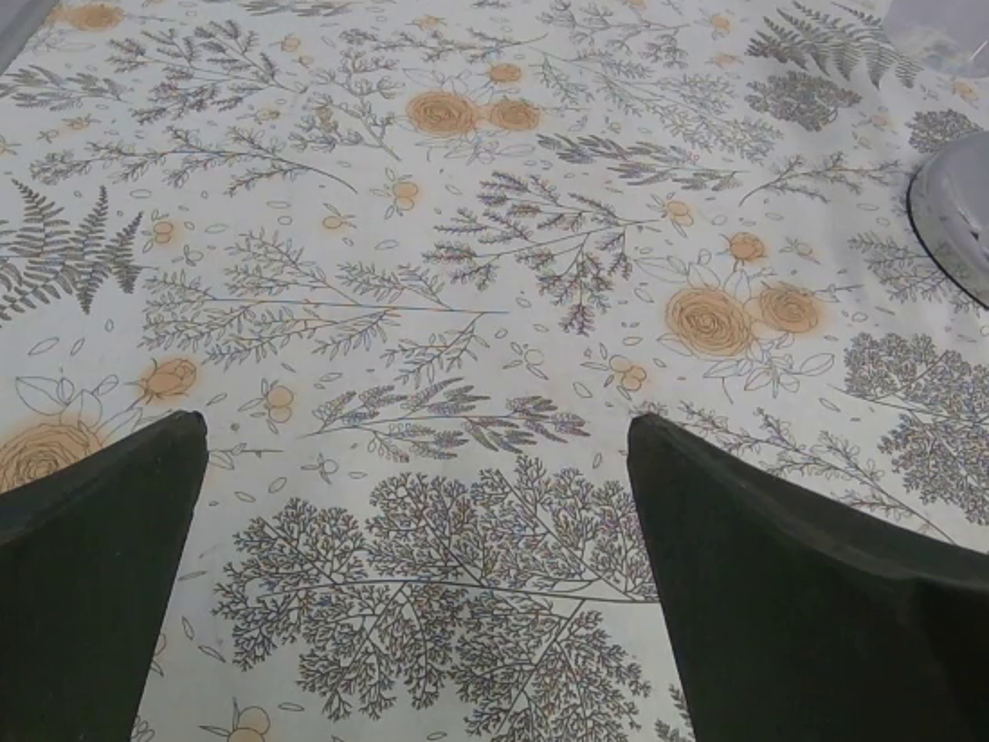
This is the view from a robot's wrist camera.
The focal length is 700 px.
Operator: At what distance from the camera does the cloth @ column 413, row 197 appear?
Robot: about 13.7 inches
